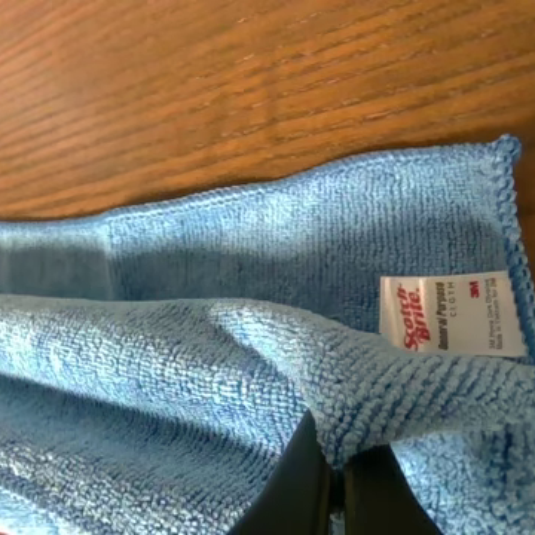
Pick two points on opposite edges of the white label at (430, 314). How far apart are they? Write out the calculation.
Actual span ~ 3.3 cm
Edge pixels: (381, 314), (516, 314)
Span in pixels = 516 - 381 = 135 px
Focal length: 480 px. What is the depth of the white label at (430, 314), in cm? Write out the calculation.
Distance from the camera = focal length * actual span / span in pixels = 480 * 3.3 / 135 = 11.7 cm
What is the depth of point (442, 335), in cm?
11.8
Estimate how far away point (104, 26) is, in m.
0.190
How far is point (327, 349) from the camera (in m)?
0.099
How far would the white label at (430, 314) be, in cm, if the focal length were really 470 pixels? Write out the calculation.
Distance from the camera = focal length * actual span / span in pixels = 470 * 3.3 / 135 = 11.5 cm
